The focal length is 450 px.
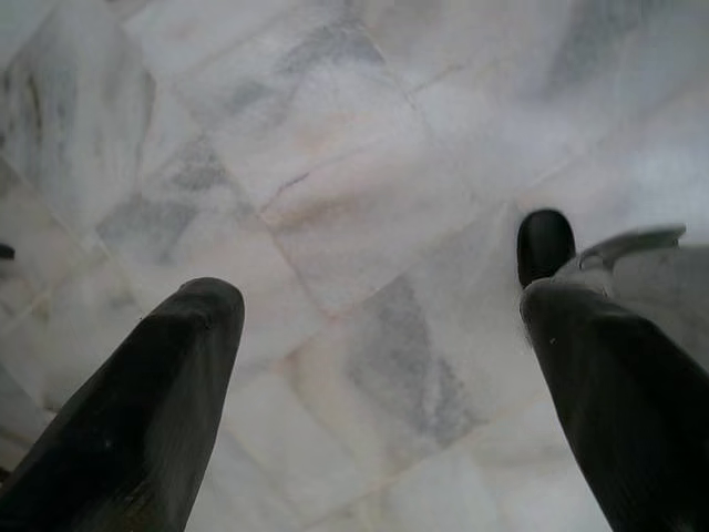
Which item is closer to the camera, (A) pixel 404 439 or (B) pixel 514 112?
(B) pixel 514 112

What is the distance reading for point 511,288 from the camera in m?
0.628

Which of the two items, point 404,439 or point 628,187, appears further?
point 404,439

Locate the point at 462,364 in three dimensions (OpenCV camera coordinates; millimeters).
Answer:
(150, 145, 657)

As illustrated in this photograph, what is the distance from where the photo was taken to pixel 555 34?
22.56 inches

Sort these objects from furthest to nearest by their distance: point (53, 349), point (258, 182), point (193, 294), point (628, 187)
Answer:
1. point (53, 349)
2. point (258, 182)
3. point (628, 187)
4. point (193, 294)

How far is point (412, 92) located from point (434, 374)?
403 millimetres

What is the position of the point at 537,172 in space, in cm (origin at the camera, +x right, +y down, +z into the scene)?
(23.8, -12.4, 60.0)

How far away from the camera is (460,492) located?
2.238ft

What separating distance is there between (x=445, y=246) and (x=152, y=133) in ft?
1.609

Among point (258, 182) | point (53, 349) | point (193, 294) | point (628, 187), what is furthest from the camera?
point (53, 349)

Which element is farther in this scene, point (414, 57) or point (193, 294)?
point (414, 57)

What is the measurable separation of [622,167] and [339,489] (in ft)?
2.070

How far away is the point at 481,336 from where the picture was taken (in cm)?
64.6

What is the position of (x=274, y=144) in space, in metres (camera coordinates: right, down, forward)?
(-0.126, -0.178, 0.667)

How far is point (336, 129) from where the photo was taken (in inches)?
25.37

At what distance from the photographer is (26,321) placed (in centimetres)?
84.8

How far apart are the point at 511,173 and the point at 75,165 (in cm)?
70.1

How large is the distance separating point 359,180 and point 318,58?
0.181 metres

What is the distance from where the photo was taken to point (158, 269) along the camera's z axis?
0.741 m

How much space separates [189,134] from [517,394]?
24.64 inches

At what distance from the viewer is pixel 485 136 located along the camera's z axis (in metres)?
0.605

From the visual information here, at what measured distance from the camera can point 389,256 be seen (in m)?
0.656
